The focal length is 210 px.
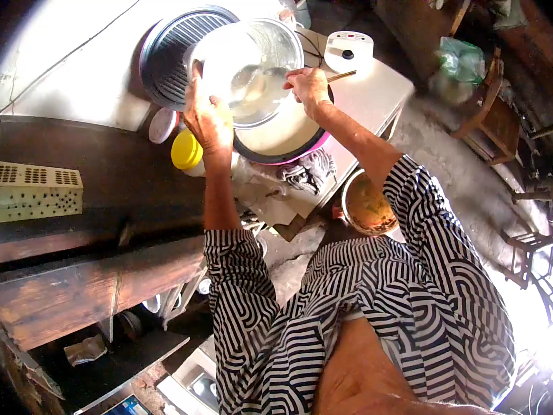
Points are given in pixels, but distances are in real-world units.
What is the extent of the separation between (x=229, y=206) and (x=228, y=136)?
0.10m

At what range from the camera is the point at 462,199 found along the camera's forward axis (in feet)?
3.02

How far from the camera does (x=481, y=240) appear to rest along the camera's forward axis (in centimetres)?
87.3

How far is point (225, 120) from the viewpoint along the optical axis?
10.69 inches

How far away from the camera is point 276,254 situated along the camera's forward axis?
137.9 cm

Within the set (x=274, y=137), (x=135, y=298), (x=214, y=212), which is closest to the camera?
(x=214, y=212)

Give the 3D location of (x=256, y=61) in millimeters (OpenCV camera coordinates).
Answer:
(-49, -322, 387)

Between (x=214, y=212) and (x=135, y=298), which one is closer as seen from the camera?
(x=214, y=212)

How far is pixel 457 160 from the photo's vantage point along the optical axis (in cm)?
91.3

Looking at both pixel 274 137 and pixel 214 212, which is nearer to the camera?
pixel 214 212

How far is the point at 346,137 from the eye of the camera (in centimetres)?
28.5

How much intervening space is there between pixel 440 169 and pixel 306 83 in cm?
111.6

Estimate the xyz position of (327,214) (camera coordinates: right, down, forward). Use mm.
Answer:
(289, 42, 1187)

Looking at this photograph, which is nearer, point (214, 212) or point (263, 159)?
point (214, 212)

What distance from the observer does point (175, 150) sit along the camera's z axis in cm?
56.5

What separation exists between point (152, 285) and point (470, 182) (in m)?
1.65

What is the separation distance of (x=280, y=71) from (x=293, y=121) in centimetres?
23.0

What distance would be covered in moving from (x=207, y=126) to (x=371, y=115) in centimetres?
49.8

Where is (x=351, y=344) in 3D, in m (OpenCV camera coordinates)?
(0.071, 0.131, 0.164)

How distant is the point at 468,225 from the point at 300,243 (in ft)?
3.72

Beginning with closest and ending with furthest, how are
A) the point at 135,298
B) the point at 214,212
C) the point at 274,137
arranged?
1. the point at 214,212
2. the point at 135,298
3. the point at 274,137

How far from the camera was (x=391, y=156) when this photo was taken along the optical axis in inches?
9.85

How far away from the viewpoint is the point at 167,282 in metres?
0.56
